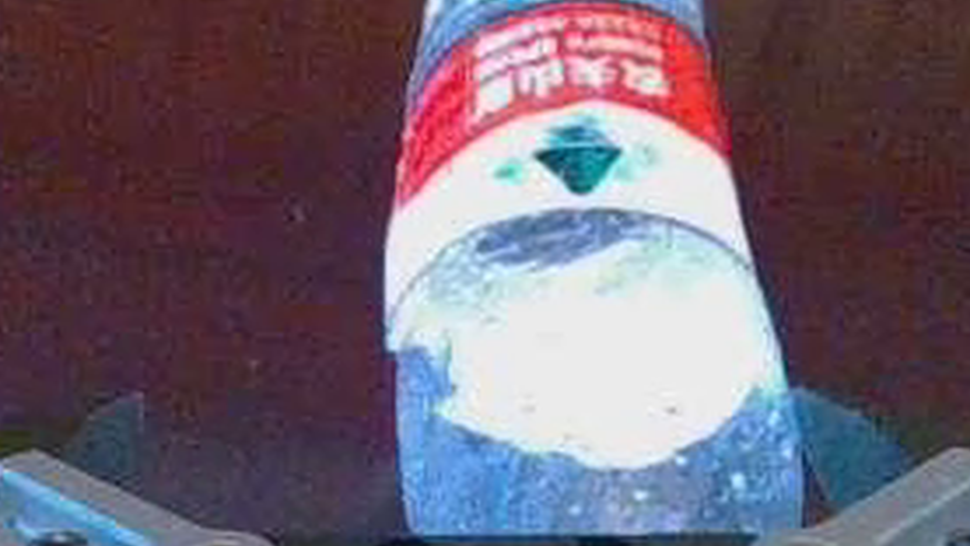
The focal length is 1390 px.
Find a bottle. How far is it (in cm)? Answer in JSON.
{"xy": [579, 316], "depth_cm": 21.1}
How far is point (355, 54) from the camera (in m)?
0.36
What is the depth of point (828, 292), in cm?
29.8
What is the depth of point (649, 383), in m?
0.21
